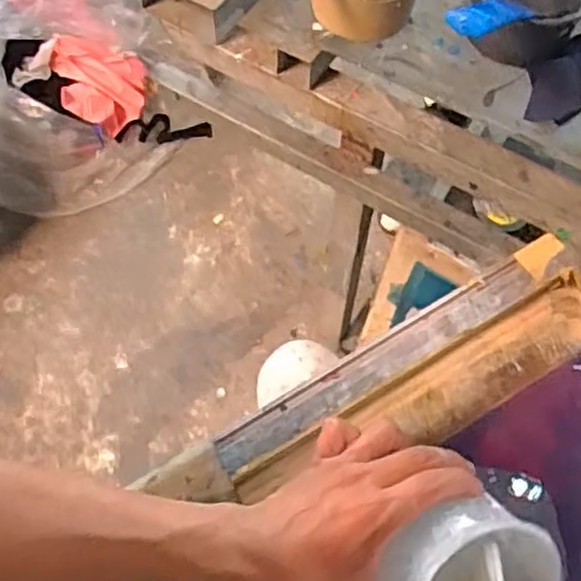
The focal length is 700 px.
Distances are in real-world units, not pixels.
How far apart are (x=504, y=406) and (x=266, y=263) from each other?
94.4 centimetres

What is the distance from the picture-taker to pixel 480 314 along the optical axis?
64.0 centimetres

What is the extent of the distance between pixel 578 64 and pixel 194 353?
970 mm

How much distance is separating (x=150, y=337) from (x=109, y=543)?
3.386ft

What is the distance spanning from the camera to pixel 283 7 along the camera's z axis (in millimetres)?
700

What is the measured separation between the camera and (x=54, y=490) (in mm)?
424

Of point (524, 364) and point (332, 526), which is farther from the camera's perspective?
point (524, 364)

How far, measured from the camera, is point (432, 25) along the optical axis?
657 mm

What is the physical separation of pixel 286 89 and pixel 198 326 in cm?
81.0

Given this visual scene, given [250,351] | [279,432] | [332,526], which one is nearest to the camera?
[332,526]

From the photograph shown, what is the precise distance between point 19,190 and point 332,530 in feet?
4.205

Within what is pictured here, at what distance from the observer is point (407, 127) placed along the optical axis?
659 mm

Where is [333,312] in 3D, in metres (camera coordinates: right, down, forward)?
(0.090, 0.038, 1.454)

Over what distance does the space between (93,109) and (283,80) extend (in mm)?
949

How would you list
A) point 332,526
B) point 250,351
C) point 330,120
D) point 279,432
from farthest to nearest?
1. point 250,351
2. point 330,120
3. point 279,432
4. point 332,526

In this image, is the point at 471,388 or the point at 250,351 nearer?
the point at 471,388

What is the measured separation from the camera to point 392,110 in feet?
2.186

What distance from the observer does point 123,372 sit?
141.4cm

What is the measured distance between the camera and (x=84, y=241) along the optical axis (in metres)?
1.506

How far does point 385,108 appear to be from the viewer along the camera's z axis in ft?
2.193

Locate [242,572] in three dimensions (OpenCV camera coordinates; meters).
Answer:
(-0.027, 0.160, 0.450)

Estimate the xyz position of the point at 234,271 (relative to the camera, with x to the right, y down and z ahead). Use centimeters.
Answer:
(-11.9, -4.9, 153.6)
